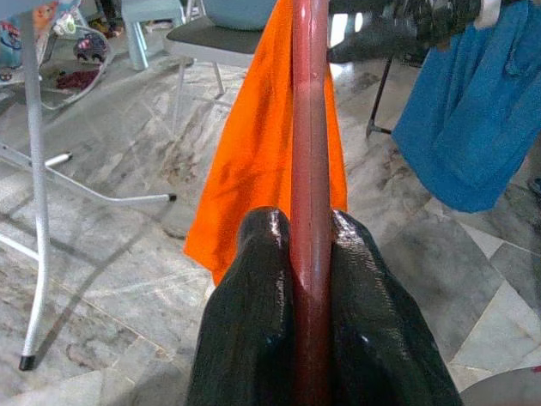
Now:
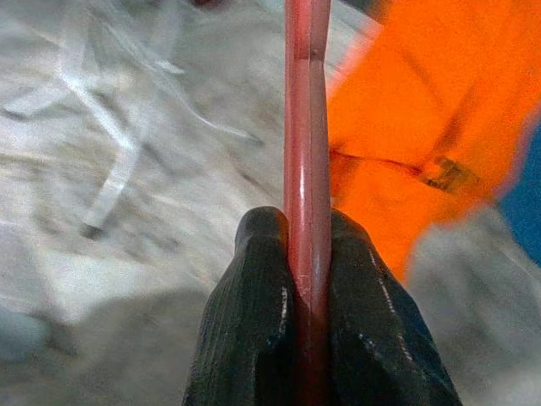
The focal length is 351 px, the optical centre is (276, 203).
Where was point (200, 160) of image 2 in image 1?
[123, 238]
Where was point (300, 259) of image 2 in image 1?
on the gripper
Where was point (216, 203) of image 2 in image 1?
[155, 274]
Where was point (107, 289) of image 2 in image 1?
out of view
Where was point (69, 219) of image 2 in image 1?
out of view
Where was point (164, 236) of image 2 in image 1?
[112, 331]
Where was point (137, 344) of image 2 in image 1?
out of view
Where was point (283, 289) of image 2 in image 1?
on the gripper
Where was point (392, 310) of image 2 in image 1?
on the gripper
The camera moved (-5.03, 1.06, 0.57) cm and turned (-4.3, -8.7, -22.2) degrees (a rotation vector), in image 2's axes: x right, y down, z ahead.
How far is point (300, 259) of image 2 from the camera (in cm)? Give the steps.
In image 1: it moves with the camera, so can't triangulate
Depth: about 7.0 cm
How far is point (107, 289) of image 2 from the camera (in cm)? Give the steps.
In image 1: out of view, so can't triangulate
Depth: about 82.3 cm
